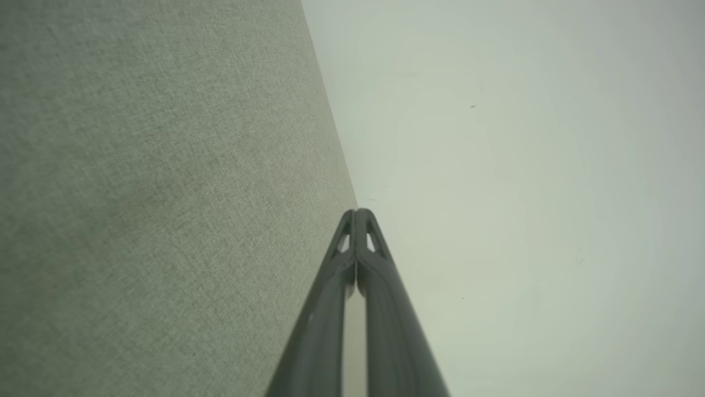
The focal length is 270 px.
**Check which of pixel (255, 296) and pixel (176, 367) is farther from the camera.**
pixel (255, 296)

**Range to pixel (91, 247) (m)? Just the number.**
0.112

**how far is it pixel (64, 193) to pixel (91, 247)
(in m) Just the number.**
0.025

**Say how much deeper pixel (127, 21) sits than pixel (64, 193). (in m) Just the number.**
0.031

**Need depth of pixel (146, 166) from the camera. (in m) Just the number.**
0.139

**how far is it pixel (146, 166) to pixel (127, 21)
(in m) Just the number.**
0.081

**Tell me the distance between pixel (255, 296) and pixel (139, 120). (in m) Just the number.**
0.138

